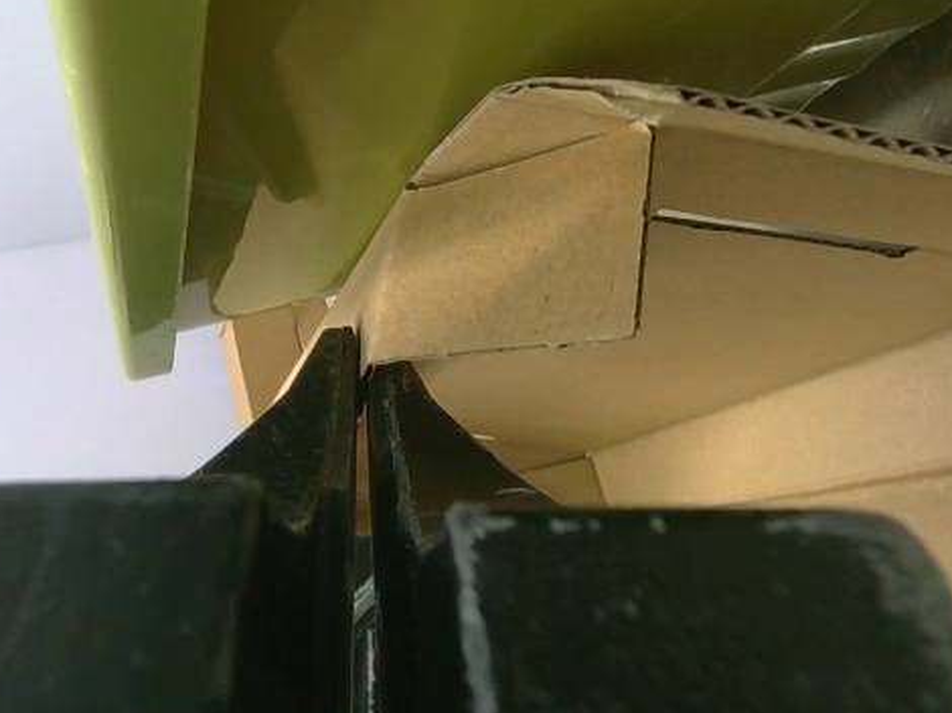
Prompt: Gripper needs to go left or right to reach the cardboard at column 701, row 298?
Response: right

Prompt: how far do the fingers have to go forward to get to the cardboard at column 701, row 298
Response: 10mm

